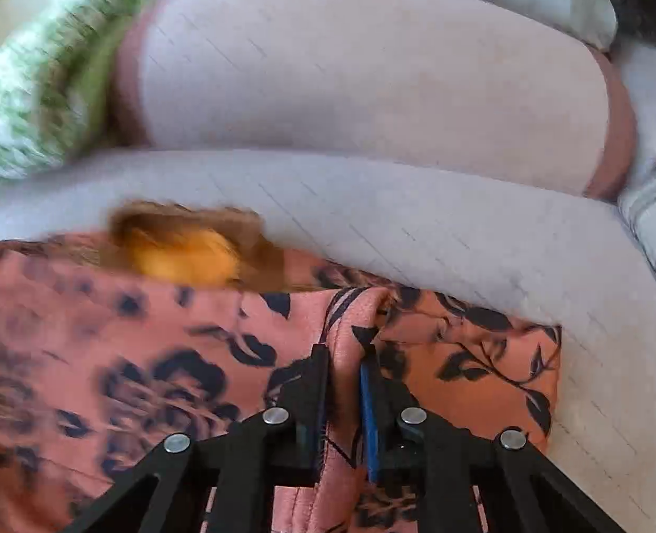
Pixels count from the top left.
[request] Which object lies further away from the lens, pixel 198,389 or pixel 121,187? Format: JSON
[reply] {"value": "pixel 121,187"}
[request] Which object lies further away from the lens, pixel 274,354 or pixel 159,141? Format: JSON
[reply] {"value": "pixel 159,141"}
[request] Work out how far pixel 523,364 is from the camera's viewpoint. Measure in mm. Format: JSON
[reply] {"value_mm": 158}
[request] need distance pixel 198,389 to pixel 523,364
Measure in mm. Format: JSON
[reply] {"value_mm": 177}
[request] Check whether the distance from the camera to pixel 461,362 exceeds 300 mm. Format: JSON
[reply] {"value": false}
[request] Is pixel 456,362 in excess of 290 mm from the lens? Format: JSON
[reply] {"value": false}
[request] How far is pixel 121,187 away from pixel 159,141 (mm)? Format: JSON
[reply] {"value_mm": 89}
